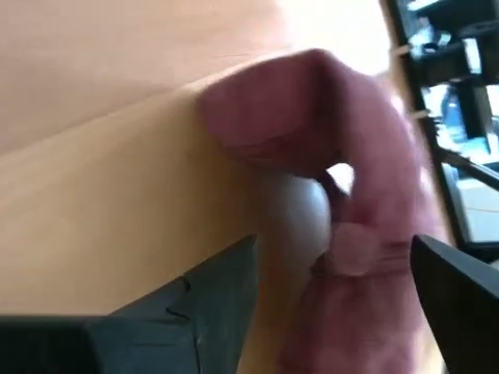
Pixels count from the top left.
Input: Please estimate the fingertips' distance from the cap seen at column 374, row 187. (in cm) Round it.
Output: 4 cm
